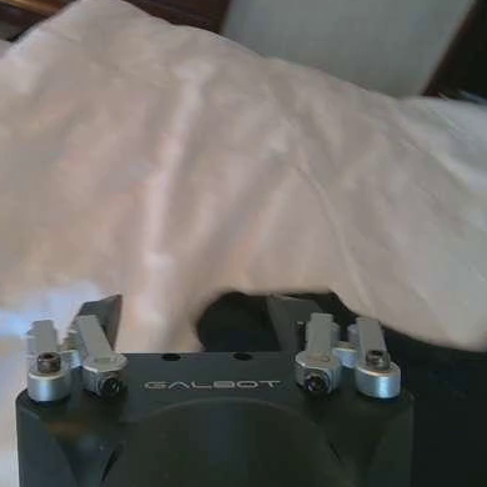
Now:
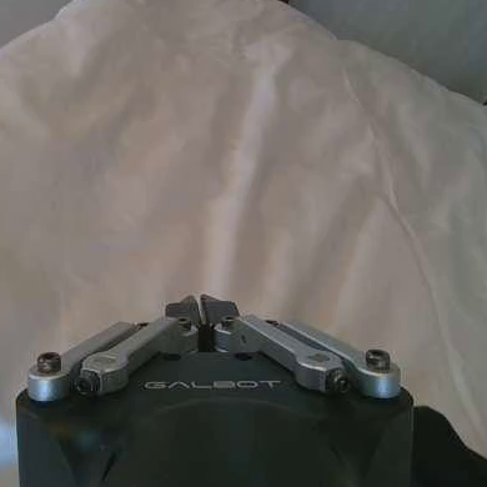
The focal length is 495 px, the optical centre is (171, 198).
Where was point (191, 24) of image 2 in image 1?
[125, 54]
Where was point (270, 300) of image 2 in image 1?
[198, 238]
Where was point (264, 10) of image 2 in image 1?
[190, 38]
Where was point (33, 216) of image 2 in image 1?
[3, 189]
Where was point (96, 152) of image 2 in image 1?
[49, 148]
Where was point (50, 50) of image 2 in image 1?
[2, 78]
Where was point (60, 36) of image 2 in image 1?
[9, 68]
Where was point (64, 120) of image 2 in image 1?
[20, 125]
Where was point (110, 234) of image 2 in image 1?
[66, 202]
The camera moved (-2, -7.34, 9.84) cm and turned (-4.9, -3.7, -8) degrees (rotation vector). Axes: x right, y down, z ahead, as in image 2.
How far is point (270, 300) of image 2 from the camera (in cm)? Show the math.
Same point in image 1: (198, 238)
Lens distortion: small
Corrected for the turn = (198, 238) rotated by (4.9, 3.7, 8) degrees = (227, 201)
Shift in y = 201 − 300 = -99 px
Pixels from centre = 201 − 198 = 3 px
Depth = (focal length × move down − pixels from centre × move ahead) ÷ shift = (495 × (-7.34) − 3 × 9.84) ÷ (-99) = (-3633.3 − 29.52) ÷ (-99) = -3662.82 ÷ (-99) = 37.0 cm
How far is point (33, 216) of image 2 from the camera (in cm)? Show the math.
Same point in image 1: (3, 189)
Lens distortion: small
Corrected for the turn = (3, 189) rotated by (4.9, 3.7, 8) degrees = (43, 126)
Shift in y = 126 − 216 = -90 px
Pixels from centre = 126 − 198 = -72 px
Depth = (focal length × move down − pixels from centre × move ahead) ÷ shift = (495 × (-7.34) − (-72) × 9.84) ÷ (-90) = (-3633.3 − (-708.48)) ÷ (-90) = -2924.82 ÷ (-90) = 32.5 cm
